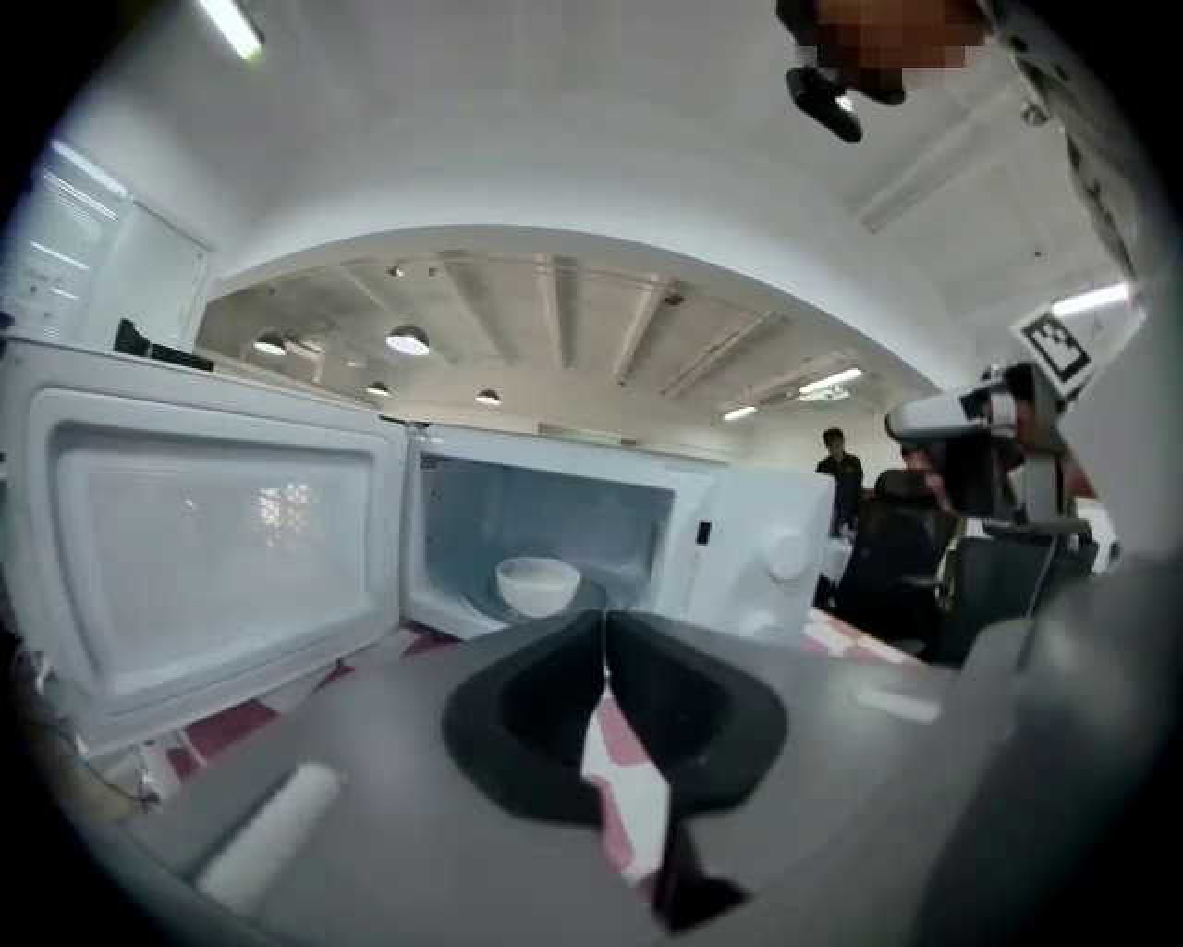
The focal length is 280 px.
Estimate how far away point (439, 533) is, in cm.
35.2
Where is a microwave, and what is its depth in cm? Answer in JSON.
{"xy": [342, 533], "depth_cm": 21.4}
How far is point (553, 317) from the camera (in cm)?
434.9
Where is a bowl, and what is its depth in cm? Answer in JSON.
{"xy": [536, 587], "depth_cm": 29.4}
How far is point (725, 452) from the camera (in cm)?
664.6
